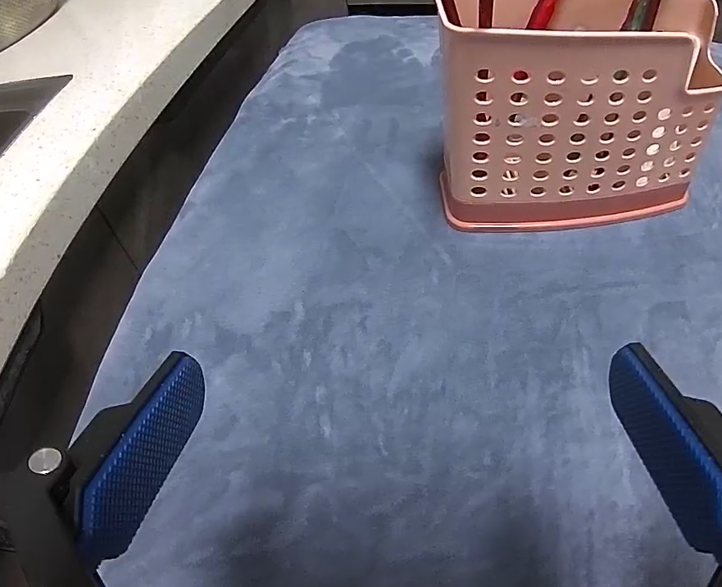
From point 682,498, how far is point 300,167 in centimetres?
36.1

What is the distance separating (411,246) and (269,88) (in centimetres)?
24.0

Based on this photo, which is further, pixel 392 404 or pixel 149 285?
pixel 149 285

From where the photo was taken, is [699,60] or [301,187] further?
[301,187]

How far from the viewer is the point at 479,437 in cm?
25.6

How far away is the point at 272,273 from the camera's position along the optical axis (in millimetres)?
334

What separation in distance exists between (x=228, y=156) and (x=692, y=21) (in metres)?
0.378

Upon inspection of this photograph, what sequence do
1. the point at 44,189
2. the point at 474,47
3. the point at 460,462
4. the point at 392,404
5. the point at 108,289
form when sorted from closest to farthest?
the point at 474,47 < the point at 460,462 < the point at 392,404 < the point at 44,189 < the point at 108,289

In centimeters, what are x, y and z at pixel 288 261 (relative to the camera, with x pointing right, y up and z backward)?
(-4.9, 2.1, -33.8)

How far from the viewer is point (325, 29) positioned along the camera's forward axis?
0.513 meters

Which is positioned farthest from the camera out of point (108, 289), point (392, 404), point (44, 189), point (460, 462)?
point (108, 289)

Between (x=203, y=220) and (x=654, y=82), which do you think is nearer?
(x=654, y=82)

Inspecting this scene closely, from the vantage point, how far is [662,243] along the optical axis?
30.2cm

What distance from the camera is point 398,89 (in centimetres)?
43.2

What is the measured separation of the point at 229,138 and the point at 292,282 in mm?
177

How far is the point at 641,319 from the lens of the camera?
0.276 metres

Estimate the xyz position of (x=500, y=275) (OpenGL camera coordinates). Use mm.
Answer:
(87, 10, -309)

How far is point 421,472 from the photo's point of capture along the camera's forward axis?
25.0 centimetres

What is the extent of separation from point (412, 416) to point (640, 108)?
21.5 cm

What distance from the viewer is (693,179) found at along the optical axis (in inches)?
12.90

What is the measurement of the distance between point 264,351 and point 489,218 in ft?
0.551

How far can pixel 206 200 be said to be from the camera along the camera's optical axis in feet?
1.252

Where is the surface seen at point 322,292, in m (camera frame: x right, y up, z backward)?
(-0.024, 0.001, -0.320)
